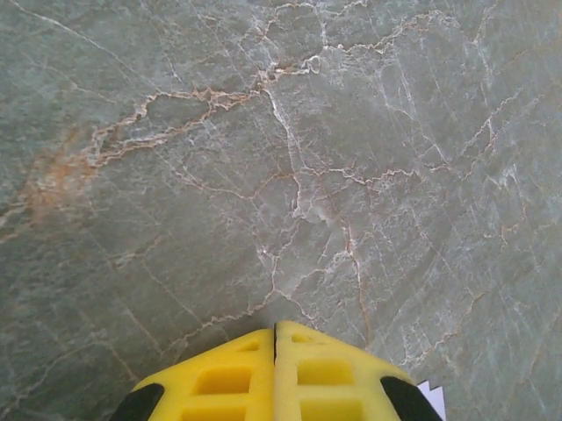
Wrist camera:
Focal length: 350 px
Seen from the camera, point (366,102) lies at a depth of 130 millimeters.
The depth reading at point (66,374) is 69 millimeters.
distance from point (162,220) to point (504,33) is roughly 235 millimeters
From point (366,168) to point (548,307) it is 159 millimeters.
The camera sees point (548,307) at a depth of 197 millimeters.
